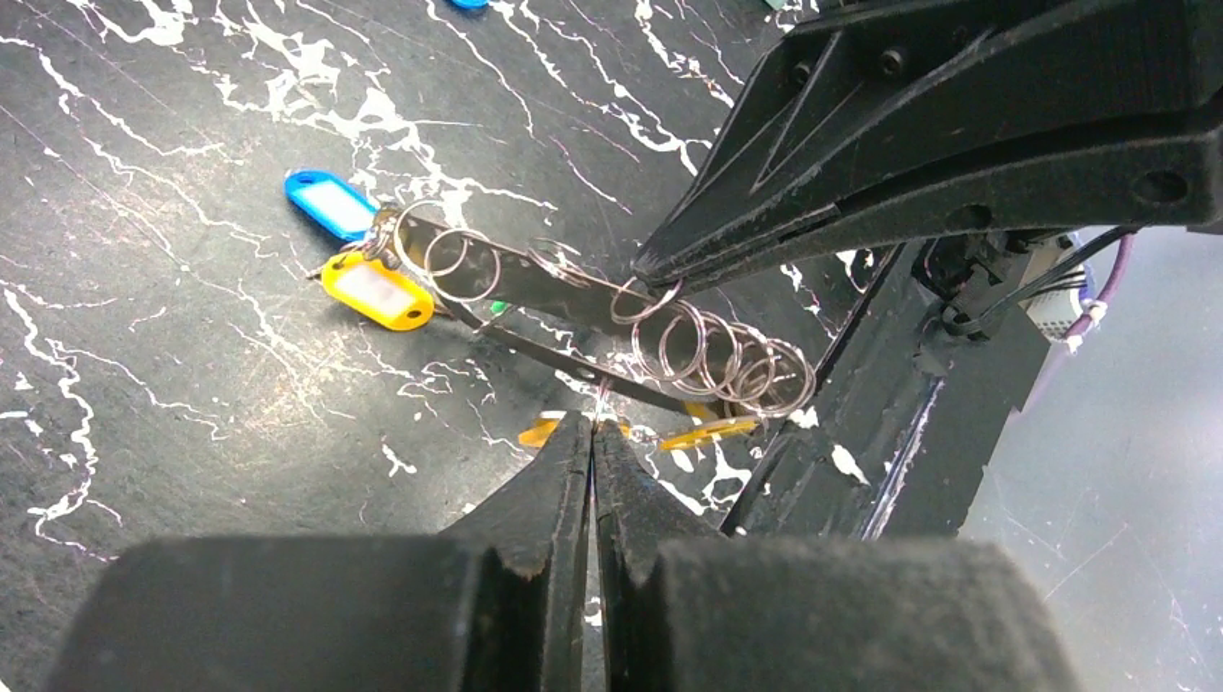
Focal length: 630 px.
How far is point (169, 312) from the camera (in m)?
0.225
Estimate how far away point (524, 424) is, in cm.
26.9
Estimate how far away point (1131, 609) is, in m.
0.396
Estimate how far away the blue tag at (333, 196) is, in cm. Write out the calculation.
Actual size ≈ 2.0 cm
Endpoints: (315, 220), (345, 182)
Apparent size = √((345 - 315)² + (220 - 182)²) = 48 px
Distance = focal length · actual size / apparent size = 630 · 2.0 / 48 = 26.2 cm
